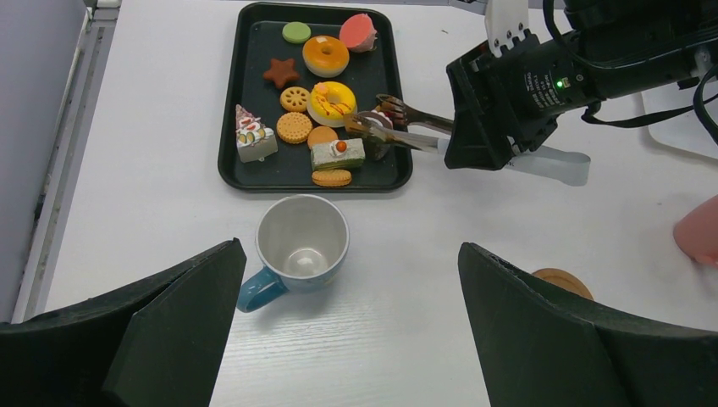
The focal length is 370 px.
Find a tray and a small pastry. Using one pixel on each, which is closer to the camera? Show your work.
Tray: at (280, 174), depth ≈ 46.4 cm
Small pastry: at (325, 52), depth ≈ 53.8 cm
Comparison: 46.4 < 53.8
Closer: tray
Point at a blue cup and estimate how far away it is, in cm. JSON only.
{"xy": [302, 231], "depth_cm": 38.2}
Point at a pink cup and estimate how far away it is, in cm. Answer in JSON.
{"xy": [696, 228], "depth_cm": 46.0}
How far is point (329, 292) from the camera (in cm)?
40.6
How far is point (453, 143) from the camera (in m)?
0.37
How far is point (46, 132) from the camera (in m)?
0.48
